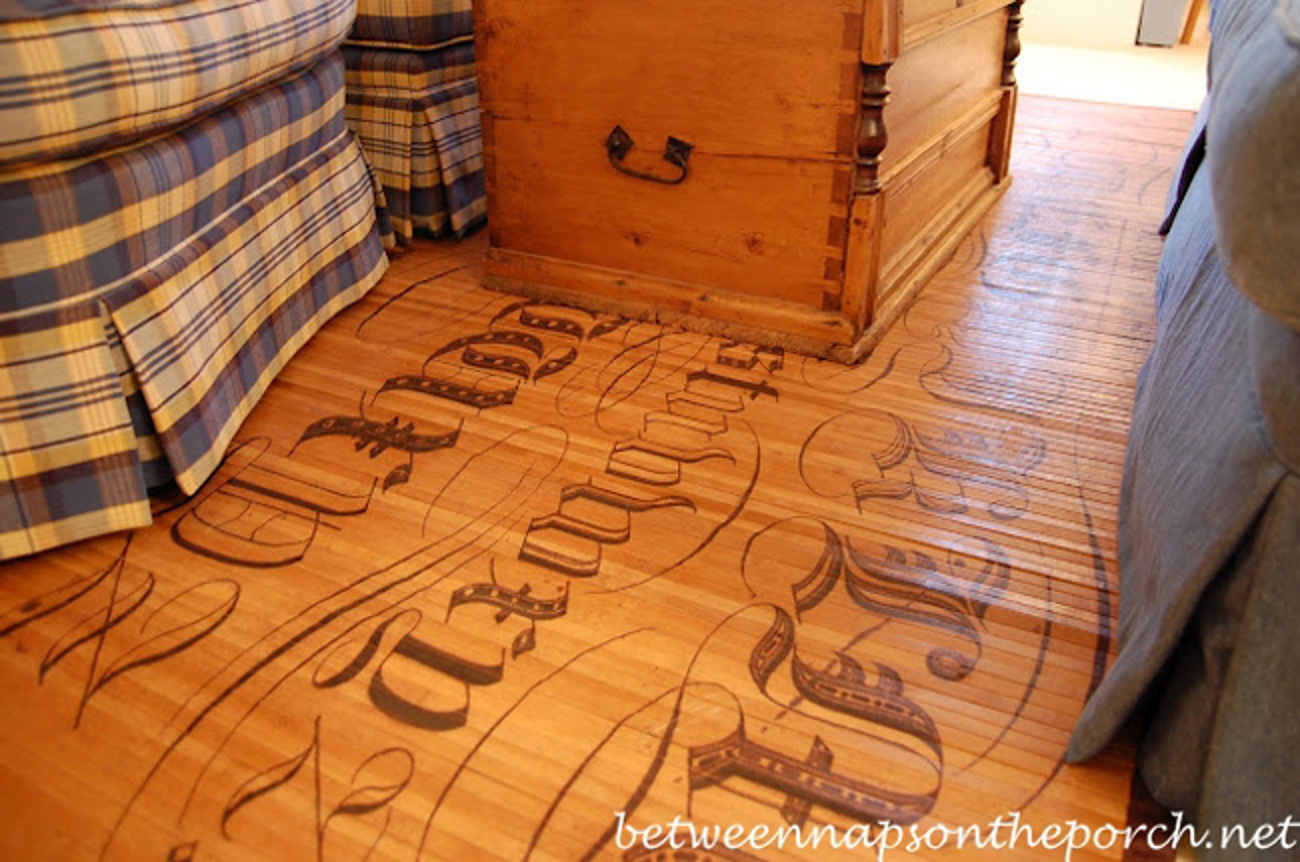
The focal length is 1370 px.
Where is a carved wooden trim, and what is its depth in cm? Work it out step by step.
Location: (873, 129)
Edges: (867, 193), (877, 67)
Span in the image = √((877 − 867)² + (193 − 67)²) = 126 px
Physical span ≈ 16.0 cm
Distance = focal length × physical span ÷ span in the image = 1370 × 16.0 ÷ 126 = 174.0 cm
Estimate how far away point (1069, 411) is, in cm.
173.8
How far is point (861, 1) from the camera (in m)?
1.67
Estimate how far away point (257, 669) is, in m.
1.32
